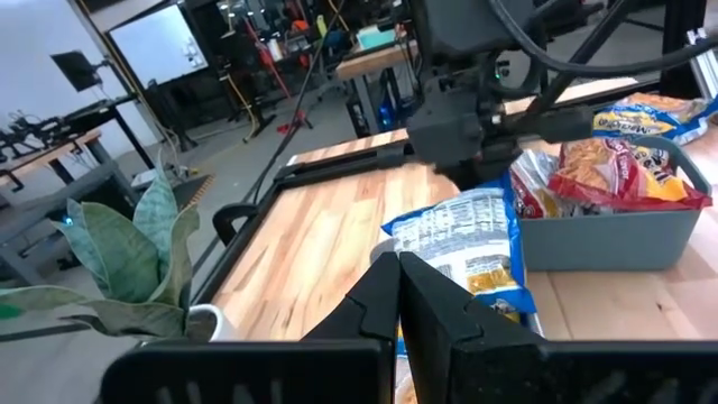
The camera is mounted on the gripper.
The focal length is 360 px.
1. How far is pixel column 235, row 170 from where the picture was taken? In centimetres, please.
roughly 375.6 centimetres
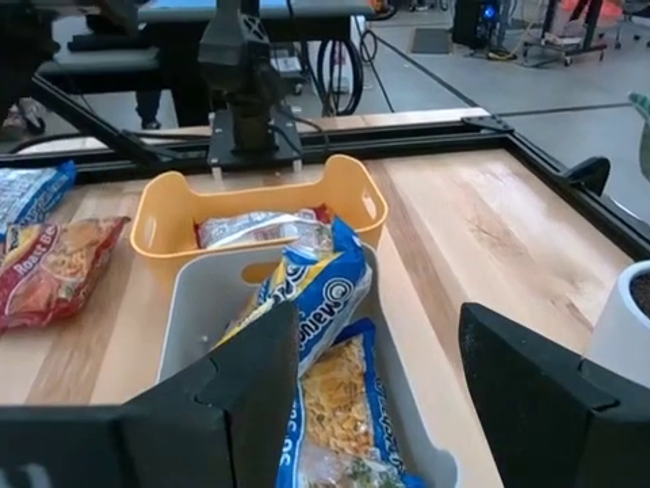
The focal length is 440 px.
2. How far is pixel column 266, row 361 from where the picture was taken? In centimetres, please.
roughly 7.5 centimetres
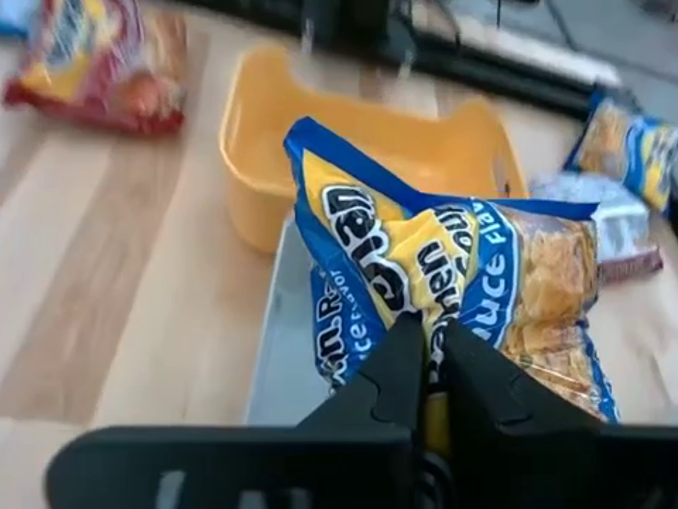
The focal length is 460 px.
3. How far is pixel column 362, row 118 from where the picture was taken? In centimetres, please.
roughly 38.8 centimetres
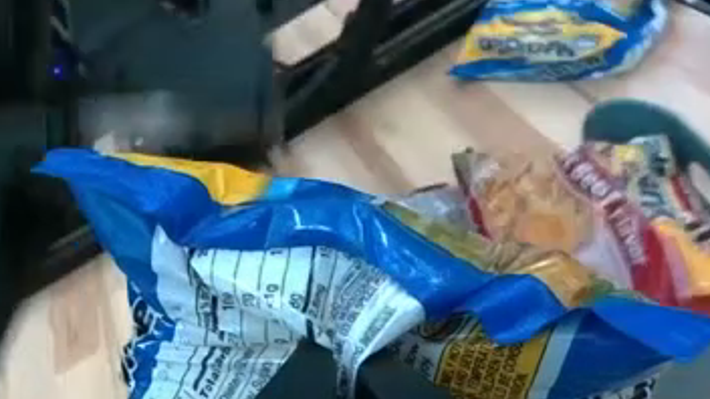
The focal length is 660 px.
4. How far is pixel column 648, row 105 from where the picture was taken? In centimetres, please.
roughly 33.2 centimetres
